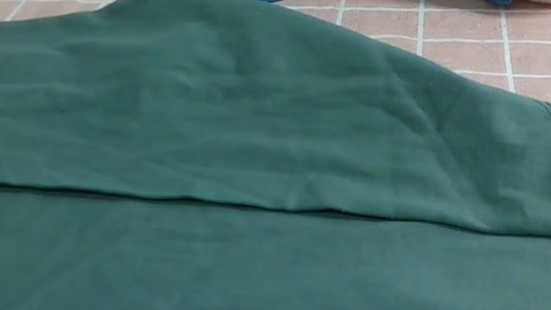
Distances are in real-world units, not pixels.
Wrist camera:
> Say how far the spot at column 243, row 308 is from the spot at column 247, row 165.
9.0 centimetres
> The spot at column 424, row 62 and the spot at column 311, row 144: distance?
6.9 centimetres
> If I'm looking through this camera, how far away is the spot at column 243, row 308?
35.3 centimetres
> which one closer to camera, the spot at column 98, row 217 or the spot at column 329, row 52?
the spot at column 98, row 217
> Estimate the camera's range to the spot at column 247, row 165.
42.6 centimetres
